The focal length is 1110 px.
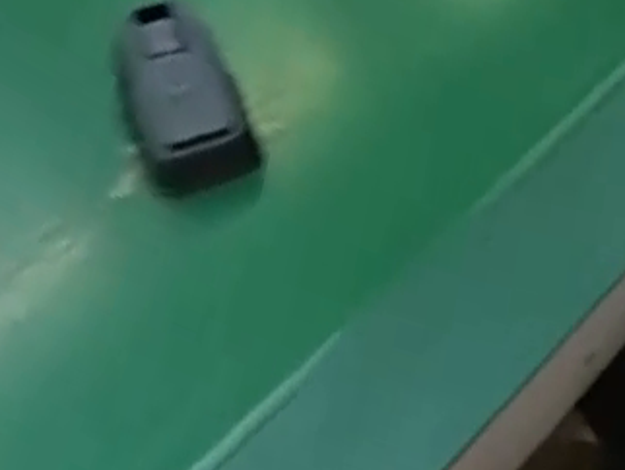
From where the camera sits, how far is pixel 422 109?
3.682ft

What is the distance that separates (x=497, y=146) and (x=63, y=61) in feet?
1.391

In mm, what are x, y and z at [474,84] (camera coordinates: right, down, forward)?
(155, -144, 1055)

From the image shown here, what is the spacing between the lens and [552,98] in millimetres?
1038

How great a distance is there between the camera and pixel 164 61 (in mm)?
423

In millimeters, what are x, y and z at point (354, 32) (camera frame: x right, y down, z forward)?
(41, -192, 1057)

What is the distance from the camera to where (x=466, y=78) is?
41.47 inches

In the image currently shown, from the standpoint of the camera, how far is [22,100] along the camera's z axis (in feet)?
3.284

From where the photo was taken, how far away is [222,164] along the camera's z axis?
418 millimetres

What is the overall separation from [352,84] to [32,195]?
0.315 meters

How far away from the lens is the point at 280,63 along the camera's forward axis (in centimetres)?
111.7

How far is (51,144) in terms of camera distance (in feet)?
3.385

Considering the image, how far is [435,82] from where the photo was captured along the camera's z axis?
108.6 cm

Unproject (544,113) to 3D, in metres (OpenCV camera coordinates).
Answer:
(0.225, -0.118, 1.063)

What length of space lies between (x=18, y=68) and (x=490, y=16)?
0.401m
